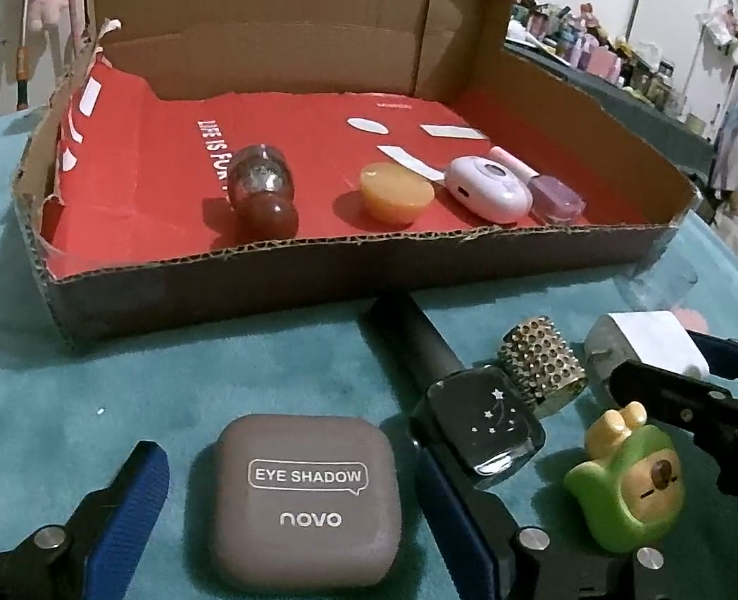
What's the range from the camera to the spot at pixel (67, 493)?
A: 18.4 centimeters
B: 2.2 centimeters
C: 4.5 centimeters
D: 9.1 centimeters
D
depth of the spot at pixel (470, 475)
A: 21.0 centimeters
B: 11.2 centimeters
B
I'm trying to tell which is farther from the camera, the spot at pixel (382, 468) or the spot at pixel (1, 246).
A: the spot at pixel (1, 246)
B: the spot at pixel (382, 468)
A
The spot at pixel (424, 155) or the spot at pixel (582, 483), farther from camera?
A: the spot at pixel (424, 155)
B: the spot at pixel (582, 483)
A
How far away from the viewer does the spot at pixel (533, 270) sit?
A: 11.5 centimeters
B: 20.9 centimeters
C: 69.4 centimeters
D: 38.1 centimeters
B
